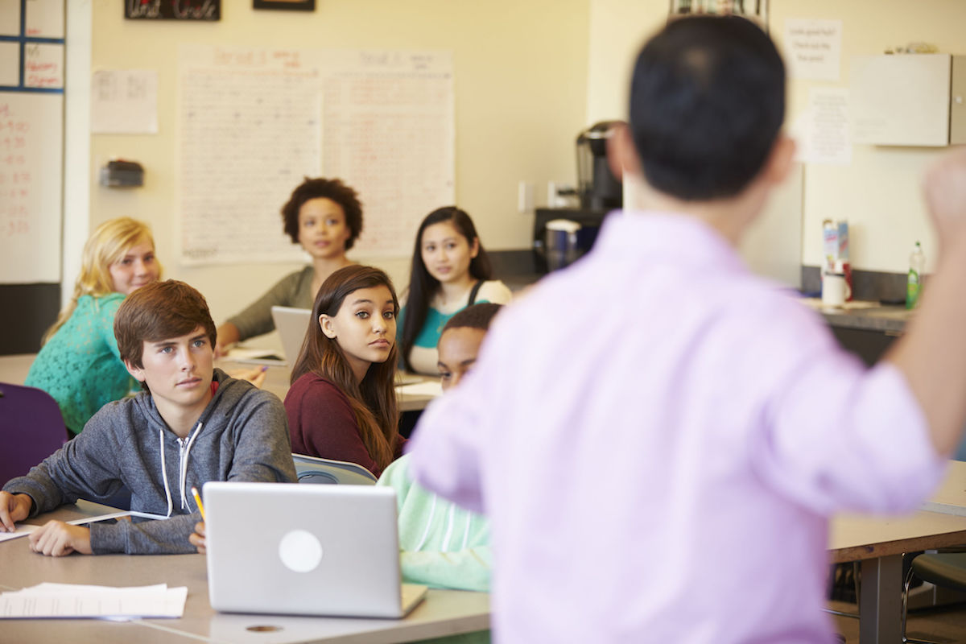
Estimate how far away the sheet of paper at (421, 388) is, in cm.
638.7
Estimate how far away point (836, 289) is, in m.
7.93
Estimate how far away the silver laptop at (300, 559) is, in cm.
279.4
